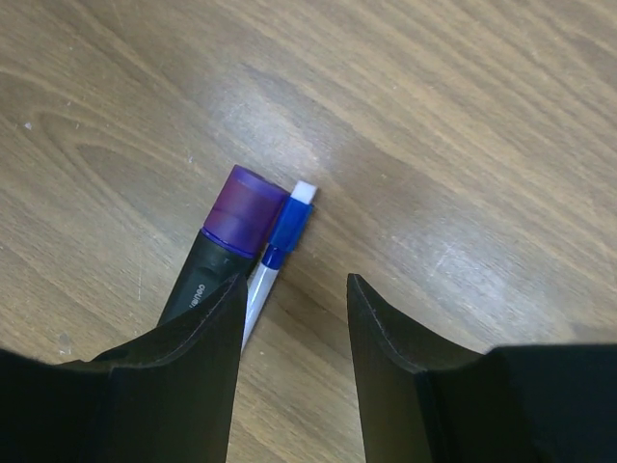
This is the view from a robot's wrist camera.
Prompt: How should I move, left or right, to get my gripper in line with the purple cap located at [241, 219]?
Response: left

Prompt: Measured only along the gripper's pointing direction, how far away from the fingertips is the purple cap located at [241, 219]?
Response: 0.029 m

